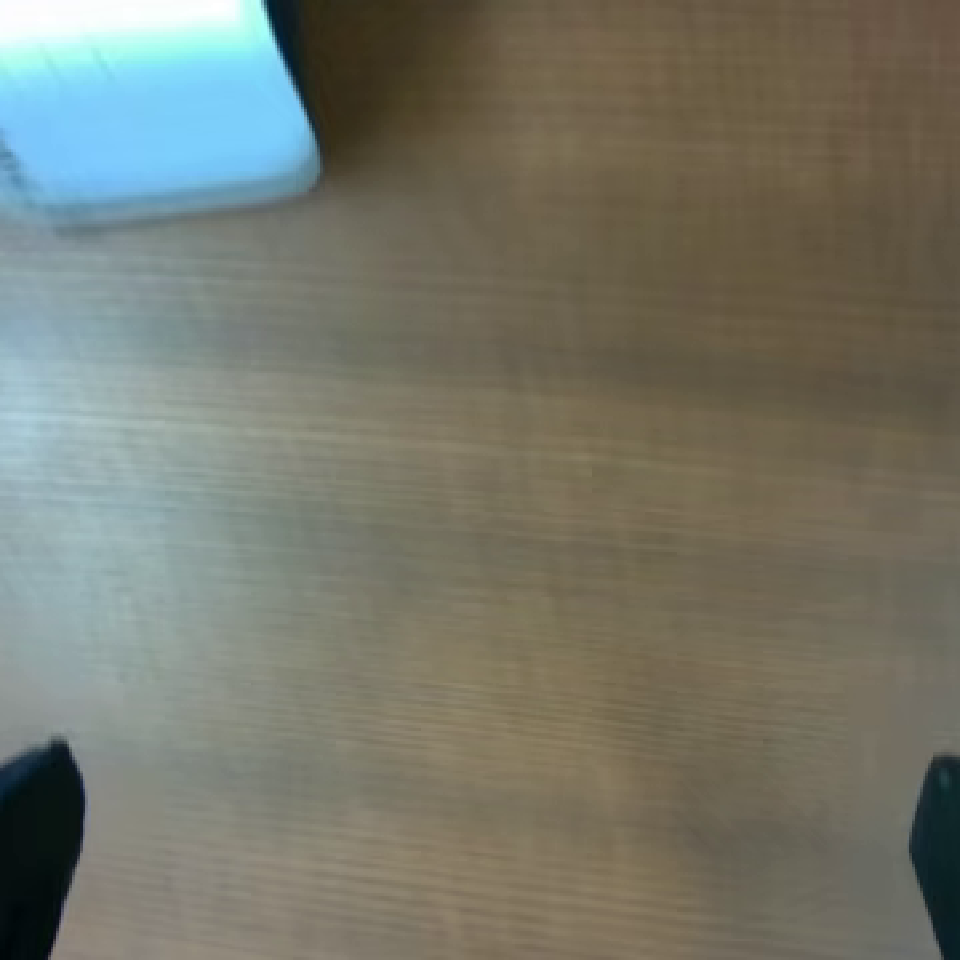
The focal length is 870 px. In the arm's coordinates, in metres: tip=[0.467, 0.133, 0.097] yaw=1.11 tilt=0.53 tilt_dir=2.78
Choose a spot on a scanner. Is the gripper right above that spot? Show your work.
Scanner: at (68, 108)
Spot straight below the gripper: (528, 674)
Offset right in the image ≈ -0.095 m
Offset up in the image ≈ 0.119 m
Image right, in the arm's axes = (cos(yaw), sin(yaw)) = (cos(1.11), sin(1.11)) = (0.445, 0.896)
Image up, in the arm's axes = (-sin(yaw), cos(yaw)) = (-0.896, 0.445)
Move = offset right × image right + offset up × image up = -0.095 × (0.445, 0.896) + 0.119 × (-0.896, 0.445) = (-0.149, -0.032) m
New position = tip + move = (0.467, 0.133) + (-0.149, -0.032) = (0.318, 0.101) m
Length of the move = √((-0.149)² + (-0.032)²) = 0.152 m
Lined up (within 0.02 m)? 0.152 ≥ 0.02, so no
